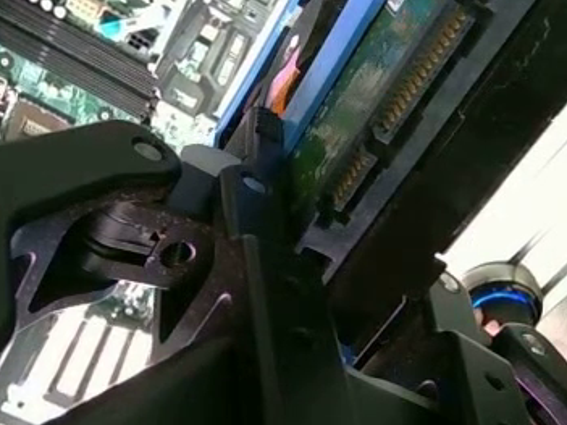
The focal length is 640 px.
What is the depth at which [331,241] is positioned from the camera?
4.54 inches

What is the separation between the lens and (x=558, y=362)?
11.8cm

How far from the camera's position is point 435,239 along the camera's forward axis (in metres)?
0.114

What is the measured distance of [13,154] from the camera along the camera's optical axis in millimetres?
92

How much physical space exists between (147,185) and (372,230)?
0.130ft

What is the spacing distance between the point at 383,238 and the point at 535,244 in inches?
16.84

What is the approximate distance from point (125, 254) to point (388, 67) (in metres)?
0.055

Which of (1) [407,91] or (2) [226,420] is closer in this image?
(2) [226,420]

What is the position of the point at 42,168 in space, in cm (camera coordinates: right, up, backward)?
(-3.5, 0.6, -9.2)

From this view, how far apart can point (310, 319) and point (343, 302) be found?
1.38 inches

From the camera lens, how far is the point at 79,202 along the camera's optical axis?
3.60 inches

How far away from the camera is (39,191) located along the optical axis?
0.088 metres

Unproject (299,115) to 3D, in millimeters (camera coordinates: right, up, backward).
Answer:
(4, 21, -142)

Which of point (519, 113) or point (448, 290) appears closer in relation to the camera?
point (519, 113)

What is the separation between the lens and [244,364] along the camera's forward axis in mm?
79

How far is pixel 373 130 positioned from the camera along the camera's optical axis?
0.108 metres

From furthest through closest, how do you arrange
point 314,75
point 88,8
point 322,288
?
point 88,8
point 314,75
point 322,288

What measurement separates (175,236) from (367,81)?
0.146ft

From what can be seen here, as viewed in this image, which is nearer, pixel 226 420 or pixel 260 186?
pixel 226 420

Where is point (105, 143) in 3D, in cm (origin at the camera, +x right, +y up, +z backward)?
(-2.9, 1.1, -10.5)

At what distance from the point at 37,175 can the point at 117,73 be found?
35.4 cm

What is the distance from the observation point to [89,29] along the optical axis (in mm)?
414

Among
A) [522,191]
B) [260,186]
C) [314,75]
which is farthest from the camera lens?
[522,191]
